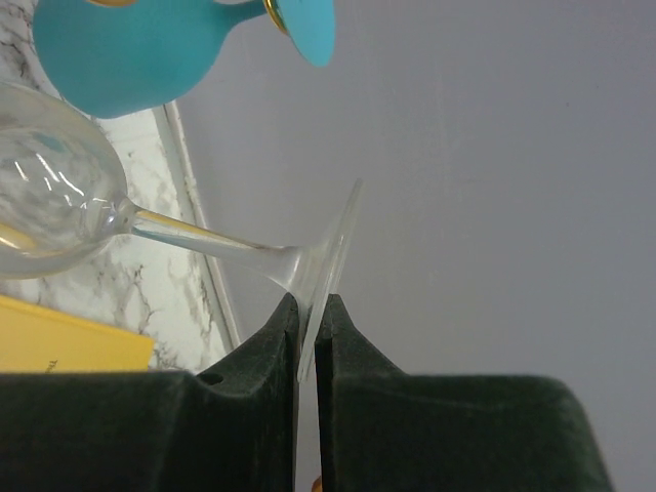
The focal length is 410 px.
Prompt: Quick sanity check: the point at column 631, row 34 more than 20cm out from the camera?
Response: Yes

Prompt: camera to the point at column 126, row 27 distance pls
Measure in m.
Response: Around 0.226m.

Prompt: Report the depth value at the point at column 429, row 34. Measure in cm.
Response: Looks like 35.1cm.

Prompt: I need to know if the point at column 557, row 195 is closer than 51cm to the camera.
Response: Yes

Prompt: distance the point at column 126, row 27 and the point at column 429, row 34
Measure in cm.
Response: Estimated: 24.6cm.

